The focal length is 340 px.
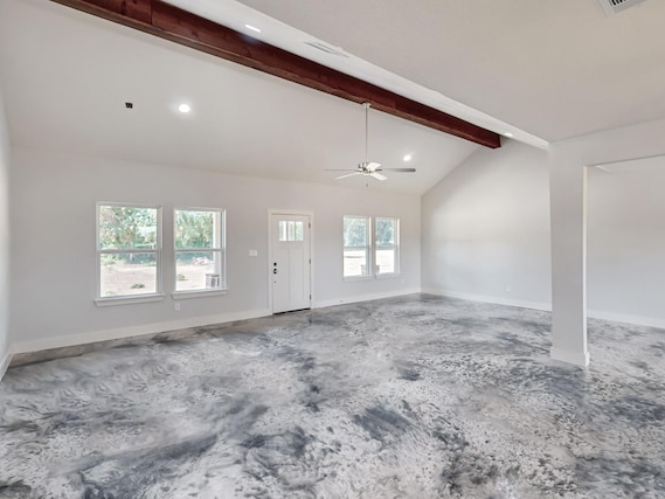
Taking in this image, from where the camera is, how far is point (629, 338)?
4996 millimetres

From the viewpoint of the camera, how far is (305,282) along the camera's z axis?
6998 millimetres

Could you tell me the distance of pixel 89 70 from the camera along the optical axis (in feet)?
11.5

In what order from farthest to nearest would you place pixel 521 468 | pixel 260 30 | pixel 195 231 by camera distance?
pixel 195 231 → pixel 260 30 → pixel 521 468

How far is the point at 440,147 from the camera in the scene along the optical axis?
7.11 metres

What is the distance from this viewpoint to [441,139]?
22.4 feet

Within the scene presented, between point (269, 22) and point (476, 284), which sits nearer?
point (269, 22)

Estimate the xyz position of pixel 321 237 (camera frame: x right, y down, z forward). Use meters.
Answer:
(-0.23, -0.25, 7.22)

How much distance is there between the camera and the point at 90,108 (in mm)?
3964

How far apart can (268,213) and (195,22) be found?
3.59 meters

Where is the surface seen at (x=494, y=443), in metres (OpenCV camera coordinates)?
(1.16, 1.39, 2.44)

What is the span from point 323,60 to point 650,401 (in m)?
4.62

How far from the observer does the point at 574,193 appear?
3.90 metres

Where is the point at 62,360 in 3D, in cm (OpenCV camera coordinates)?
(-328, 135, 399)

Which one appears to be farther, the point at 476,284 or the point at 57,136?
the point at 476,284

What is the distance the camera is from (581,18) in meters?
1.75

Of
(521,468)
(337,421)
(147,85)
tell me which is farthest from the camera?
(147,85)

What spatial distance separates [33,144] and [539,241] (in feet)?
27.9

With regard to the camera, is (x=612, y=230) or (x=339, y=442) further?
(x=612, y=230)

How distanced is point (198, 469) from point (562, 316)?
407cm

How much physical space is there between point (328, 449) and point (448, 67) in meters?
2.74

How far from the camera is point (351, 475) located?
2.10 metres

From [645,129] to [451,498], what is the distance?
3.83 meters
